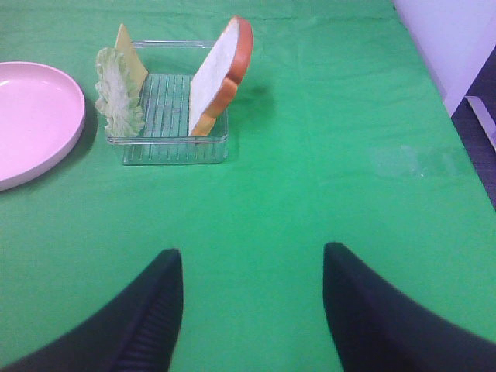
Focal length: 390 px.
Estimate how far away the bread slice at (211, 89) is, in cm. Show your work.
Physical size ≈ 13.7 cm
Edges: (189, 125), (251, 28)
Size in pixels = √((251 - 189)² + (125 - 28)²) = 115 px
Distance from the camera = focal length × physical size / size in pixels = 390 × 13.7 / 115 = 46.5 cm
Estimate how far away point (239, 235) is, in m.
0.40
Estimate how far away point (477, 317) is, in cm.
36.1
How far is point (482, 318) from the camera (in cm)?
36.0
